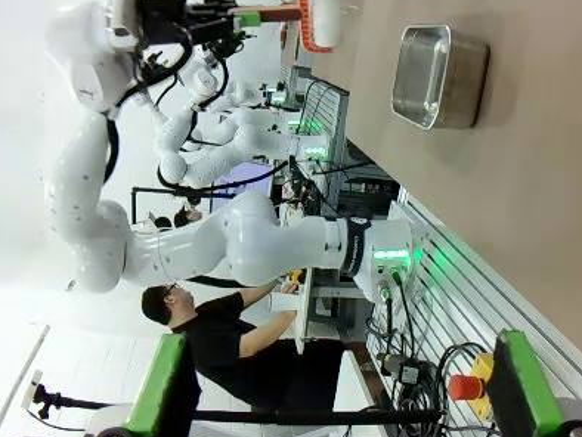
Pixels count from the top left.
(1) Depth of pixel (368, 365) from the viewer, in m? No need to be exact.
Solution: 1.37 meters.
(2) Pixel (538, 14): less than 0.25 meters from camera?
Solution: no
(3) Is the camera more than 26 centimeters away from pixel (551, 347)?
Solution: yes
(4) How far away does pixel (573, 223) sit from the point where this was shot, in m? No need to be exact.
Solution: Maybe 0.41 meters.
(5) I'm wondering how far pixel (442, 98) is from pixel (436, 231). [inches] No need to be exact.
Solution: Roughly 20 inches in a straight line.
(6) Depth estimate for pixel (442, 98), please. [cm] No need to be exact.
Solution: Roughly 57 centimeters.
